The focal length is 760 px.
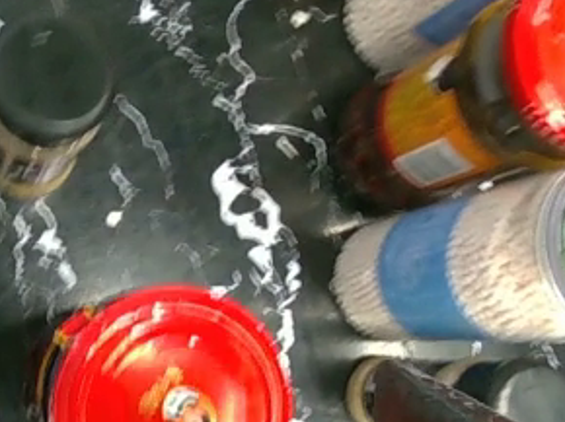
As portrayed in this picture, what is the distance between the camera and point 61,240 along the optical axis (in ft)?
1.052

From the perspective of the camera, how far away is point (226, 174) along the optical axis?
1.167 ft

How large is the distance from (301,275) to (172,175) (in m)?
0.076

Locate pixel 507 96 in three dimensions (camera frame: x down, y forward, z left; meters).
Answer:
(-0.037, 0.268, -0.073)

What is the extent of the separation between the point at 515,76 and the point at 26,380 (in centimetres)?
21.8

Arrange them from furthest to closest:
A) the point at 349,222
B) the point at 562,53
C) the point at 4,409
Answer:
1. the point at 349,222
2. the point at 4,409
3. the point at 562,53

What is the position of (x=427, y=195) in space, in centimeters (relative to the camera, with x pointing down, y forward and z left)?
(-0.6, 34.3, -6.1)

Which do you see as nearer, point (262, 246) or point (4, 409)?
point (4, 409)

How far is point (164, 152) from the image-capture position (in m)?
0.346

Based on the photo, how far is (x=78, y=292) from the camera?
320mm

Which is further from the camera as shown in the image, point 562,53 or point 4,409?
point 4,409

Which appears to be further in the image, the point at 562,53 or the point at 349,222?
the point at 349,222

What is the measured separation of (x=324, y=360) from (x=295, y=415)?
29 mm

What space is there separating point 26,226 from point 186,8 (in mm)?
128

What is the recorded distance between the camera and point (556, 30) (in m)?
0.262

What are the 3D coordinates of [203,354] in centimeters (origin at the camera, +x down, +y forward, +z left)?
(3.8, 19.8, 2.1)

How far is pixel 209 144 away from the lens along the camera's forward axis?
355 mm

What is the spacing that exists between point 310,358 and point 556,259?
5.71 inches

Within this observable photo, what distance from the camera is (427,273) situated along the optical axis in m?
0.299

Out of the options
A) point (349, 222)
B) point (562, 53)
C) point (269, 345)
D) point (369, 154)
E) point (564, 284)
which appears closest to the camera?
point (269, 345)

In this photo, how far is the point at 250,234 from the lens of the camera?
35.6 centimetres

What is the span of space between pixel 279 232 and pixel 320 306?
0.040 m

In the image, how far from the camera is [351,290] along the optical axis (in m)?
0.353
